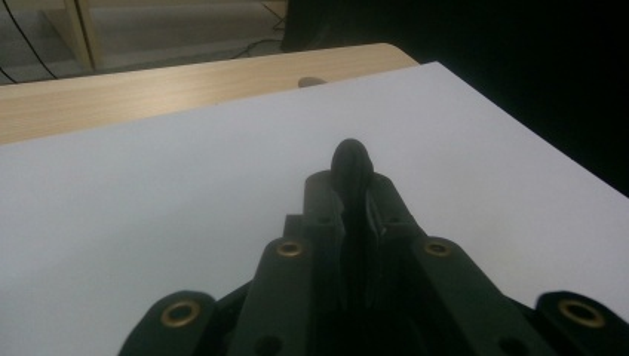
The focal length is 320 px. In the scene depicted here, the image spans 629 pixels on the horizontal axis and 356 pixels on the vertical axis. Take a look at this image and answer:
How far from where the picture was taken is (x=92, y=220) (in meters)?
0.210

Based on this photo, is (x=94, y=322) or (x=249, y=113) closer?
(x=94, y=322)

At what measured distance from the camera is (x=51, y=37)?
51.40 inches

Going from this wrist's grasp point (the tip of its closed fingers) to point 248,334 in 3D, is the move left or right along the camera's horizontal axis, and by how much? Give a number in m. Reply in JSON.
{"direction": "left", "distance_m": 0.020}

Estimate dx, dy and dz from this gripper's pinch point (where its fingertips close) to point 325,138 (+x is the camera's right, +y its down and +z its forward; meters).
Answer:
(0.001, -0.048, 0.217)

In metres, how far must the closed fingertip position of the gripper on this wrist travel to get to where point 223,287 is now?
0.130

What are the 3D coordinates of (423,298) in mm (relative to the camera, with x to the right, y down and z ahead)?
(21, 24, 63)

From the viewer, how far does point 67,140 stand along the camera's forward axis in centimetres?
24.4

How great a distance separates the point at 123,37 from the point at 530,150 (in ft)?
5.421

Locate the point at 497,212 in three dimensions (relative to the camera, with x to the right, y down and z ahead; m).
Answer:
(0.186, 0.035, 0.327)

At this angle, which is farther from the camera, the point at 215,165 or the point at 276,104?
the point at 276,104

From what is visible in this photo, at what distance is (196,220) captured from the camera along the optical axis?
0.755 ft

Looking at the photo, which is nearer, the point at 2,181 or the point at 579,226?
the point at 2,181

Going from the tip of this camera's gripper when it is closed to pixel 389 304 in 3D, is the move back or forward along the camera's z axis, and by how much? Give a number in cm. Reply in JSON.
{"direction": "back", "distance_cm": 3.5}

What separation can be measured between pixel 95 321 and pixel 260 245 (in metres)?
0.103

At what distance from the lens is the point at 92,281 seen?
0.187 metres

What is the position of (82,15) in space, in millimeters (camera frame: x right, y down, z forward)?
(-818, -572, 1122)

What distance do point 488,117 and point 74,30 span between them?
1.371 meters

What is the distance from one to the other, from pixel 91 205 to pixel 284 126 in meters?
0.176

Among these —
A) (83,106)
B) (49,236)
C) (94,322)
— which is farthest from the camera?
(83,106)

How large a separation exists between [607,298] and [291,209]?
0.297m

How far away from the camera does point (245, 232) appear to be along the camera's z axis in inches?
9.25

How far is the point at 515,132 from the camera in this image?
17.66 inches

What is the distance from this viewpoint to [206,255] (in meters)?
0.215

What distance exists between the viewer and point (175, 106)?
0.331m

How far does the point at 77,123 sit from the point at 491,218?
397mm

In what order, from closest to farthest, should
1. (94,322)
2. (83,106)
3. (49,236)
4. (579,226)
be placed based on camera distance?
1. (94,322)
2. (49,236)
3. (83,106)
4. (579,226)
